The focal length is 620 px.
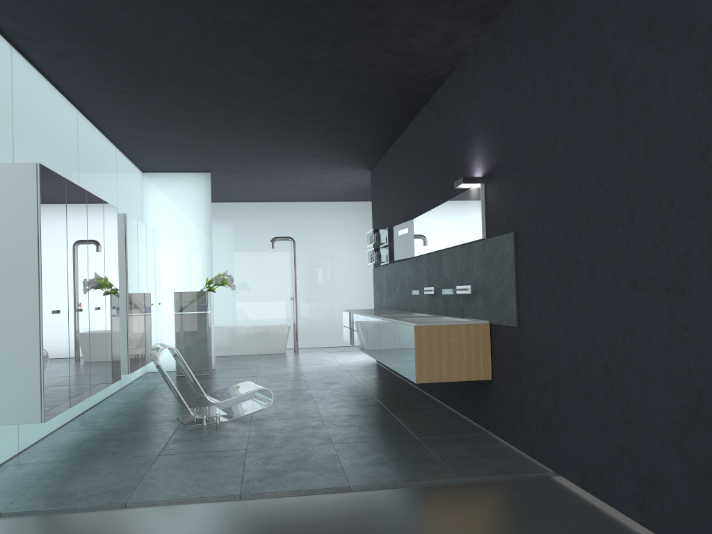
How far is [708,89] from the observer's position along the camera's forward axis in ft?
9.53

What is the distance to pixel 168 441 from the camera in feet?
19.6

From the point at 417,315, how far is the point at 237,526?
4860mm

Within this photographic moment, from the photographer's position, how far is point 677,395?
3.18 meters

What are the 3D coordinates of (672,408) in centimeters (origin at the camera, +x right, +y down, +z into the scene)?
(165, 67, 323)

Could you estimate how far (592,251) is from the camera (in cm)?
397

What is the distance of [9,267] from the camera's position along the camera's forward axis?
5.21m

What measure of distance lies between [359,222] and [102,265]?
9.52 m

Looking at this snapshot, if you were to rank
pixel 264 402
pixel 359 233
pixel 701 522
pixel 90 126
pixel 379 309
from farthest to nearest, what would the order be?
1. pixel 359 233
2. pixel 379 309
3. pixel 90 126
4. pixel 264 402
5. pixel 701 522

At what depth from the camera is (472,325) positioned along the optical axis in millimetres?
5804

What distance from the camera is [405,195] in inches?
366

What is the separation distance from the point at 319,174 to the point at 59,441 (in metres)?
7.61

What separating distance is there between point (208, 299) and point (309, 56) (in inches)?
232

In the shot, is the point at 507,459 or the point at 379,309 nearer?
the point at 507,459

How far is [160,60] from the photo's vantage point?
6.23 meters

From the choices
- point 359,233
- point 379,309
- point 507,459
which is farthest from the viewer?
point 359,233

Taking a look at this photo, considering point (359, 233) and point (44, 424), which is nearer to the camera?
point (44, 424)

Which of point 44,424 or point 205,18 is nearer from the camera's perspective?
point 205,18

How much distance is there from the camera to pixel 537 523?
3.66 meters

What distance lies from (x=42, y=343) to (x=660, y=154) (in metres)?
4.86

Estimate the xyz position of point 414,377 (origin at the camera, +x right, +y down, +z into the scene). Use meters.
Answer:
(0.55, 0.90, 5.75)

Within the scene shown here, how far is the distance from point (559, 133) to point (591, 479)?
2377mm

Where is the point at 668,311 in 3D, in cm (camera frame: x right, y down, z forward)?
(164, 16, 323)
